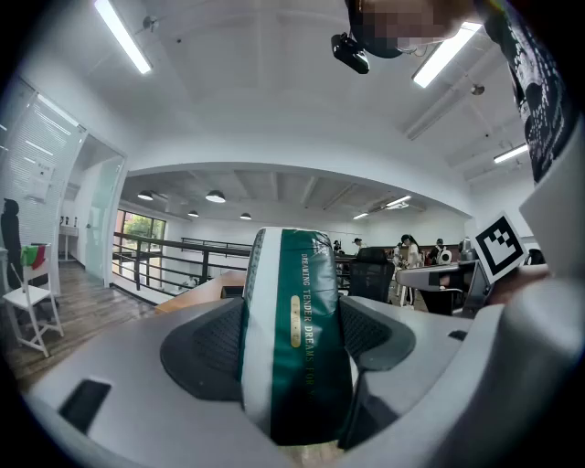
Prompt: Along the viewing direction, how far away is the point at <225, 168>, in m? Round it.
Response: 1.8 meters

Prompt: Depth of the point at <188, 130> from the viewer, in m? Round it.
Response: 1.7 meters

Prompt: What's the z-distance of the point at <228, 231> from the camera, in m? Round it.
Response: 7.0 meters

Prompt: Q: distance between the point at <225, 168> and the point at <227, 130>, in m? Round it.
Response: 0.7 meters

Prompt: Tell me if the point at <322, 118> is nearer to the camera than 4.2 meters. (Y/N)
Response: Y

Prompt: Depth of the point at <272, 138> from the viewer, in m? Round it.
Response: 1.8 meters

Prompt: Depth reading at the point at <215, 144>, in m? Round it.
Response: 1.7 meters

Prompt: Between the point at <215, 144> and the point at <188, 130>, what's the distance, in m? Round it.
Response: 0.8 meters

